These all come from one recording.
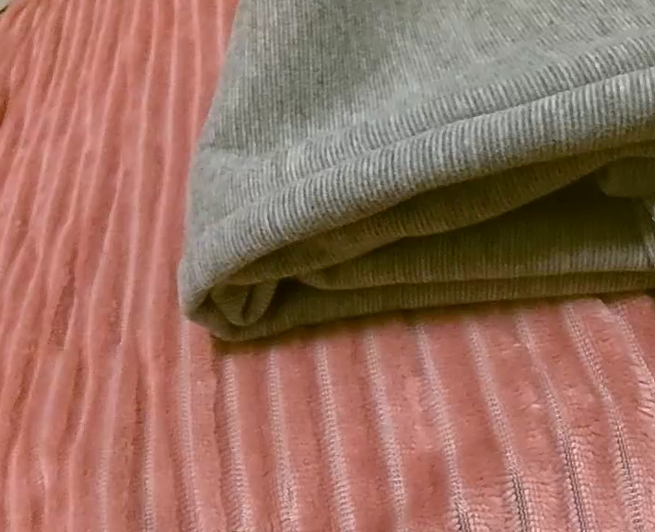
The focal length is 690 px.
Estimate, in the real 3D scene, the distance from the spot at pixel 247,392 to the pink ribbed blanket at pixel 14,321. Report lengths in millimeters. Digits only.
116

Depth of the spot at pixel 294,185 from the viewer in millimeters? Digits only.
162

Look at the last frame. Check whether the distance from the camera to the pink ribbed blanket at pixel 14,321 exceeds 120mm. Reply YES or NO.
YES.

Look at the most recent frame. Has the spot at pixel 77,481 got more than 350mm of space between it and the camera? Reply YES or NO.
NO.

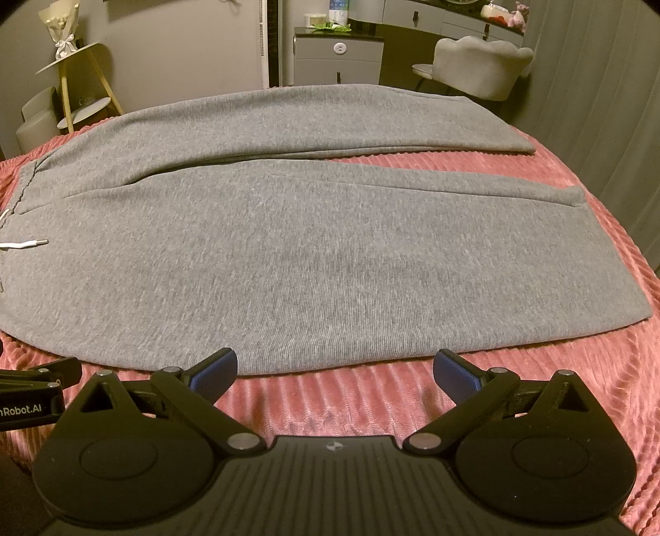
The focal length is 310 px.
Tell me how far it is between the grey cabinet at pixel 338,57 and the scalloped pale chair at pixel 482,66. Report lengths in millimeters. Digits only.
629

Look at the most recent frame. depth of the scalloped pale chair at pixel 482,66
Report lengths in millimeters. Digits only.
935

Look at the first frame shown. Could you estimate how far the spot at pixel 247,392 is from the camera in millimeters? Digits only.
192

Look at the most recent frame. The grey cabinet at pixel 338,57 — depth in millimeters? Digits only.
1099

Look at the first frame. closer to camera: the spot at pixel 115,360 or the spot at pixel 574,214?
spot at pixel 574,214

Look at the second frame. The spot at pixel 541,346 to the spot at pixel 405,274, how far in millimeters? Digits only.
112

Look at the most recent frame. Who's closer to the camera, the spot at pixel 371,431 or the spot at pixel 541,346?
spot at pixel 371,431

